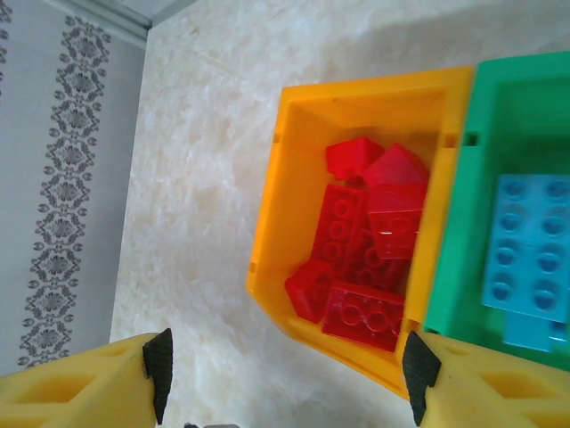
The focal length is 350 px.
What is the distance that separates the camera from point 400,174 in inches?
8.72

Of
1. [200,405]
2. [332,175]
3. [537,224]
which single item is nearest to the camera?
[537,224]

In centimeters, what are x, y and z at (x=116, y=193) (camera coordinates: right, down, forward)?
(-29.9, -4.4, 61.8)

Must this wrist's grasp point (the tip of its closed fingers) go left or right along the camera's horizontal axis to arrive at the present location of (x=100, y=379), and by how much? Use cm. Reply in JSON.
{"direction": "left", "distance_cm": 3.6}

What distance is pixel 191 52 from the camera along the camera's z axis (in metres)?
0.476

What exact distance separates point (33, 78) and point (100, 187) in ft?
0.607

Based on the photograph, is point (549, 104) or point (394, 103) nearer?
point (549, 104)

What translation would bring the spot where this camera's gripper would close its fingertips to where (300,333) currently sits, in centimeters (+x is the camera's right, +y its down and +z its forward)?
(1.1, 4.8, 16.0)

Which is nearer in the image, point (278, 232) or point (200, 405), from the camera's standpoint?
point (278, 232)

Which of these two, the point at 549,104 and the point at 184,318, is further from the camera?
the point at 184,318

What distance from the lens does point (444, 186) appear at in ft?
0.521

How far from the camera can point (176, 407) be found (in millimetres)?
420

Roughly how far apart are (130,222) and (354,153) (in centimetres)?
42.6

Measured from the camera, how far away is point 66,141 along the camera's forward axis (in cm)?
55.7

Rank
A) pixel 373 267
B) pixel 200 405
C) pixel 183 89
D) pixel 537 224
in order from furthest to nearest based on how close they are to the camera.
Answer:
pixel 183 89, pixel 200 405, pixel 373 267, pixel 537 224

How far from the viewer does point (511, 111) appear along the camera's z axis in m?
0.167

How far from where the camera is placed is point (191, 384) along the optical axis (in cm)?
40.4

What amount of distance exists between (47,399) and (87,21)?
670 millimetres

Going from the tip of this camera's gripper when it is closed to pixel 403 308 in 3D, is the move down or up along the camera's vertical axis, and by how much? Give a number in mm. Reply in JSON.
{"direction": "down", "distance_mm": 19}

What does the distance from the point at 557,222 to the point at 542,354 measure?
0.084 metres

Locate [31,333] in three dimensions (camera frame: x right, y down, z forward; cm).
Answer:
(-39.3, 17.8, 53.7)

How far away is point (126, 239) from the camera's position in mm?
554

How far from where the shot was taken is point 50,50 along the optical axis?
0.532 meters

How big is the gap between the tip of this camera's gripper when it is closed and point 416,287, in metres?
0.093

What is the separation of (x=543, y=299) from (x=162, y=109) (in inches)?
19.95

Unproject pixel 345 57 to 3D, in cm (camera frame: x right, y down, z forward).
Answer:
(5.2, -13.8, 30.0)
